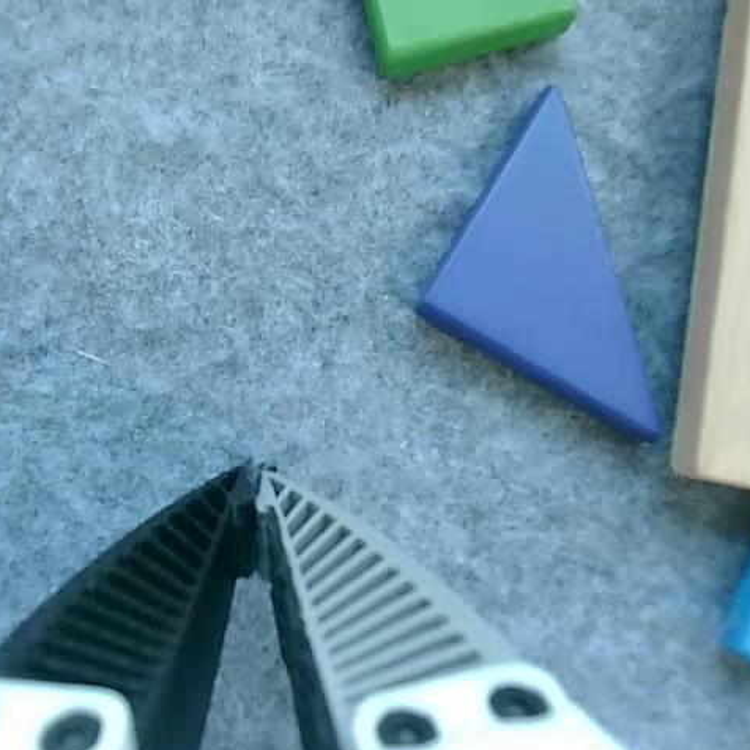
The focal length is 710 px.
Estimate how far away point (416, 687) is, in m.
0.07
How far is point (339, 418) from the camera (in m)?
0.13
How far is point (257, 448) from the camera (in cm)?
13.1
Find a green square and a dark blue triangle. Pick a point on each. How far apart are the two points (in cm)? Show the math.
Green square: pixel (421, 35), depth ≈ 12.5 cm
Dark blue triangle: pixel (523, 287), depth ≈ 12.1 cm
Offset in the image plane ≈ 4.8 cm
Depth offset = 12.5 - 12.1 = 0.4 cm
Straight-line distance = sqrt(offset in the image plane^2 + depth offset^2) = sqrt(4.8^2 + 0.4^2) = 4.8 cm
